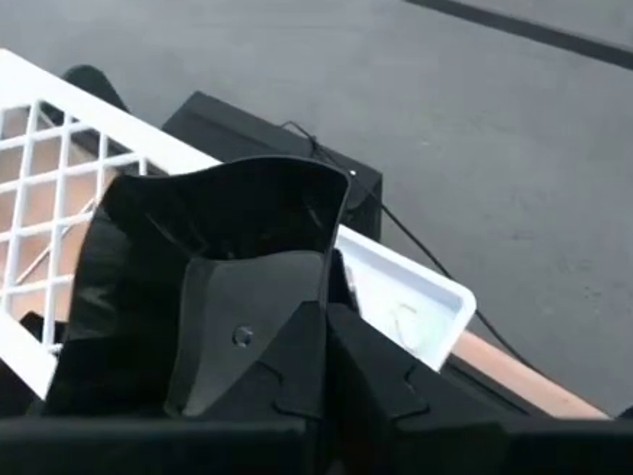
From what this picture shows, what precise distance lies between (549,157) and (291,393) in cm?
149.6

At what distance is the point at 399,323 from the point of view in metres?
0.20

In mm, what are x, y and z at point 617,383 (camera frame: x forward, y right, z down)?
(1085, 664, 323)

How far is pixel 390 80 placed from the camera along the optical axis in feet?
5.22

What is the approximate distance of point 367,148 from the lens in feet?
4.80

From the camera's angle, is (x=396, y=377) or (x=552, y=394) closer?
(x=396, y=377)

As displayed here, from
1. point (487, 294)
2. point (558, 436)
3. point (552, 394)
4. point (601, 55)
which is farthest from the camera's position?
point (601, 55)

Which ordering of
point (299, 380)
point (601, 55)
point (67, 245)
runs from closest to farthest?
point (299, 380), point (67, 245), point (601, 55)

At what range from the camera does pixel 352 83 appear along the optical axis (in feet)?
5.26

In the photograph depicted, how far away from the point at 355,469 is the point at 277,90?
1.65m

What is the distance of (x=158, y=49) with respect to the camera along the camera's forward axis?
179.7 cm

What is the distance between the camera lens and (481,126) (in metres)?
1.46

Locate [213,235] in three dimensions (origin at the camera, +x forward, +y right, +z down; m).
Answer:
(0.152, -0.034, -0.001)

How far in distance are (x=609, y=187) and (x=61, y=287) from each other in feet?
4.70

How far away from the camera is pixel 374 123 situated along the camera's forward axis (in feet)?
4.95

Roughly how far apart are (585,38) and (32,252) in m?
1.81

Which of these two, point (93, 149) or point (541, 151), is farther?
point (541, 151)

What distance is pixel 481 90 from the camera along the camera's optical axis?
1.53 m

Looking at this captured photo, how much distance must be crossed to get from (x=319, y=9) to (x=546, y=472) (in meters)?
1.99

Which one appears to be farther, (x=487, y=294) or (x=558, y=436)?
(x=487, y=294)

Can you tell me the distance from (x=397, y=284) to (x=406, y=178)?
1225 millimetres

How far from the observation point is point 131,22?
1.90 meters

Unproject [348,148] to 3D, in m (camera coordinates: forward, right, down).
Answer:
(1.473, 0.095, -0.276)
